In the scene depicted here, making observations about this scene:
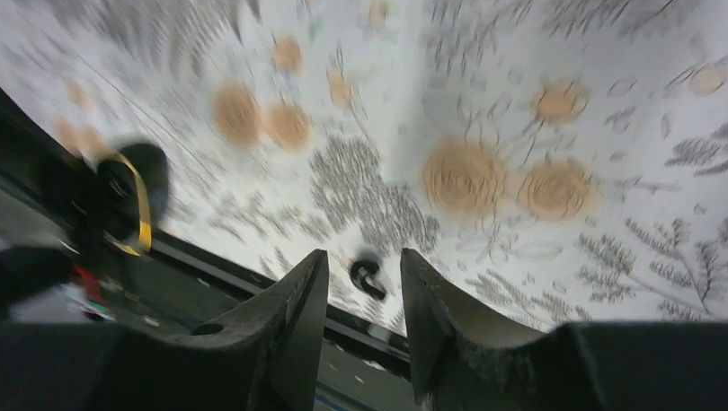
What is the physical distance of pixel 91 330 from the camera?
0.110 feet

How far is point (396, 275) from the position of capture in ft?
0.752

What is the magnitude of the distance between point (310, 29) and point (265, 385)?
185 millimetres

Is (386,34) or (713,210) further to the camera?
(386,34)

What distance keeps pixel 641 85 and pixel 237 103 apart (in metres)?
0.208

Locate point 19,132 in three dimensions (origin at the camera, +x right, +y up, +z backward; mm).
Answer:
(-143, 30, -161)

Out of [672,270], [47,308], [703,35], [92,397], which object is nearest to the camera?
[92,397]

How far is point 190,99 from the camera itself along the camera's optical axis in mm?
261

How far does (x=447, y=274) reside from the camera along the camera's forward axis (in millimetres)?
213

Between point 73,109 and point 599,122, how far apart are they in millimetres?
391

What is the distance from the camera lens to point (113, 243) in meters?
0.177

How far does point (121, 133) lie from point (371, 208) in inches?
8.88

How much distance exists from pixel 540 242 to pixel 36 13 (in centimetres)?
40.4

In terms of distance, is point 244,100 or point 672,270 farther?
point 244,100

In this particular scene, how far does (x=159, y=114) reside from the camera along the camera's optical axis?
28.0 cm

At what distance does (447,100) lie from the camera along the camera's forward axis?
18.1cm

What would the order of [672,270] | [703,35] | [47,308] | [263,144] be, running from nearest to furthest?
[703,35] < [672,270] < [263,144] < [47,308]

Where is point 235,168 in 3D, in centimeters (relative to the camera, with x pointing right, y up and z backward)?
(-8.7, 2.5, -26.3)

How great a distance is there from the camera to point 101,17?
27.5 centimetres

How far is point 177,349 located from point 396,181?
17.4 cm

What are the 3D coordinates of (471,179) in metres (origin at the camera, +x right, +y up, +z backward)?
(0.052, 0.012, -0.188)

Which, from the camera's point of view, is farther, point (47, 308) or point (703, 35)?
point (47, 308)

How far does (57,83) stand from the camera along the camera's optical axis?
331 millimetres
